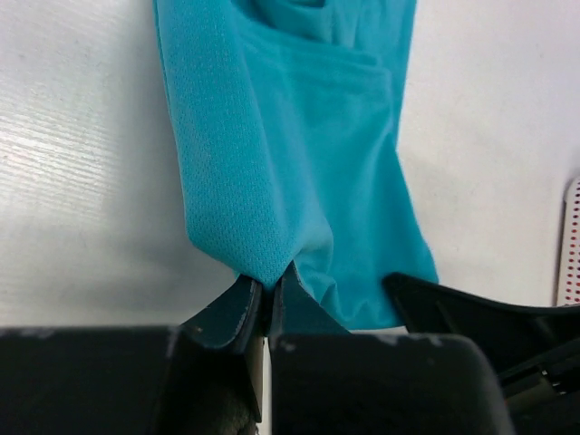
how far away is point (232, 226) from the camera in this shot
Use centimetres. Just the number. 13.1
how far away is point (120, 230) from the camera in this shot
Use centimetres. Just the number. 19.1
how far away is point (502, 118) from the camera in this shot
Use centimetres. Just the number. 43.7
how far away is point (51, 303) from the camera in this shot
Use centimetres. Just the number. 17.4
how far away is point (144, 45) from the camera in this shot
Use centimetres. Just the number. 19.5
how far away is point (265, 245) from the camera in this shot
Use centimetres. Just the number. 12.9
